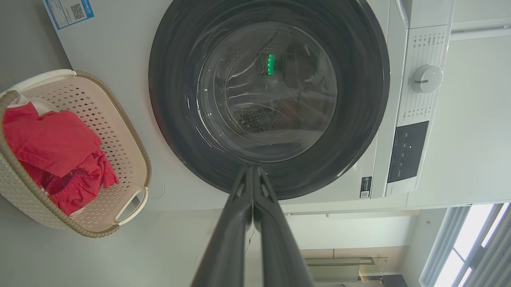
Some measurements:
**Question:** To get the washing machine at (286, 86) over to the round white knob, would it have to go right or left in the image?
[A] left [B] right
**Answer:** B

**Question:** Is the round white knob more than 93 mm in width?
[A] No [B] Yes
**Answer:** A

